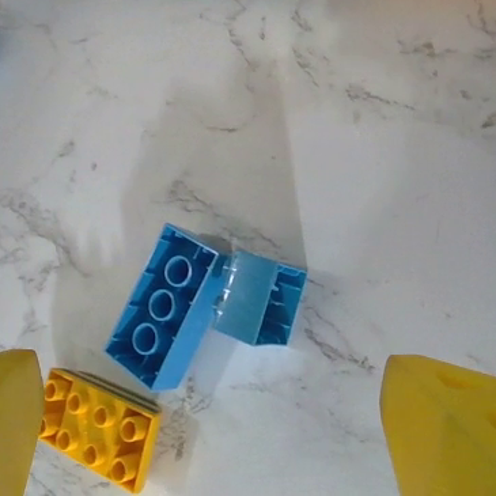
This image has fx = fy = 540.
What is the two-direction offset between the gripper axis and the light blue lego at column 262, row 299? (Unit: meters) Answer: 0.018 meters to the right / 0.051 meters down.
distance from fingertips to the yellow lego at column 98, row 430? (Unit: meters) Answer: 0.163 meters.
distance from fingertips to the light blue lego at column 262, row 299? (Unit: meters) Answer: 0.104 meters.
